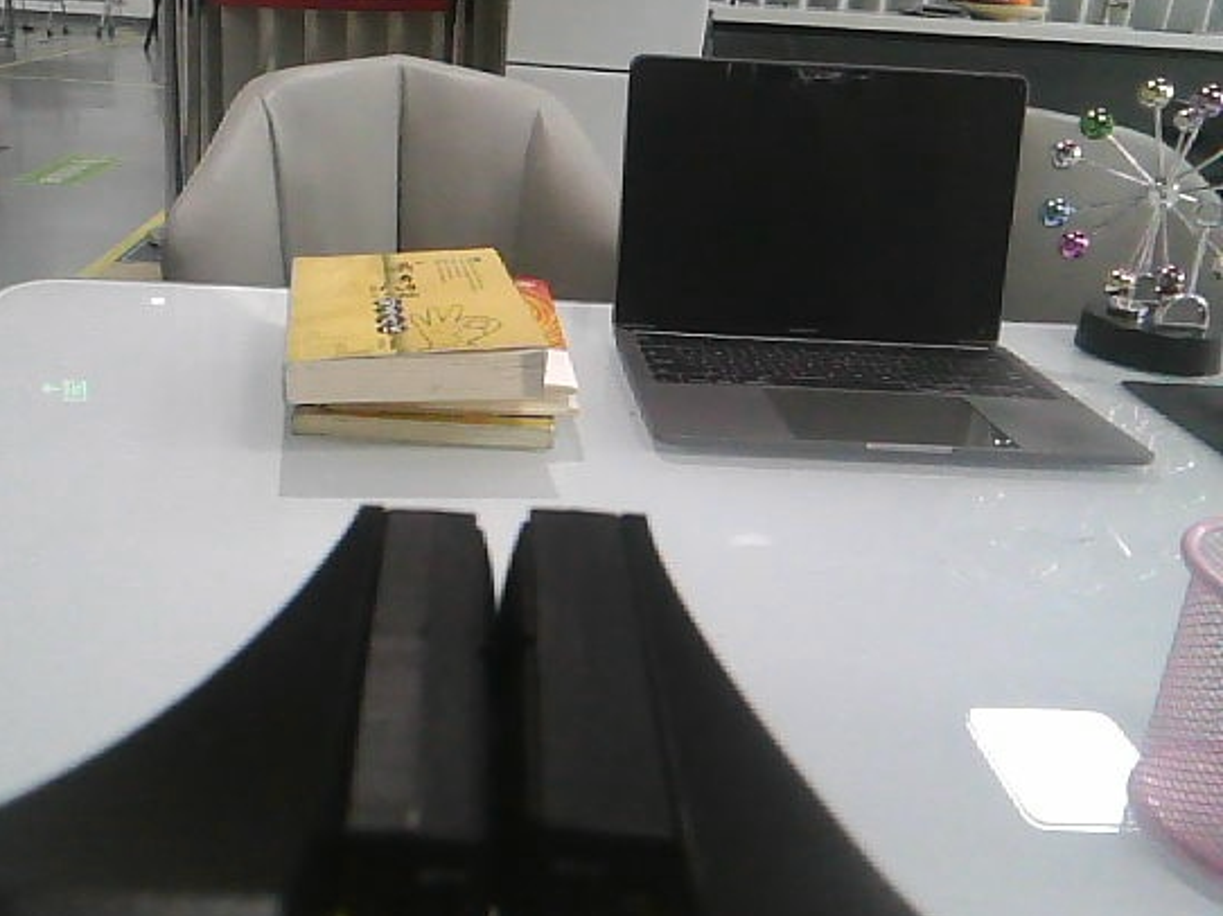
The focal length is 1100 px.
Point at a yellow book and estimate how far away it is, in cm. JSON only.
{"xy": [423, 326], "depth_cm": 63.4}
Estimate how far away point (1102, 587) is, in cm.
53.3
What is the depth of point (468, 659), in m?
0.09
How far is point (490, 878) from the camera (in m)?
0.07
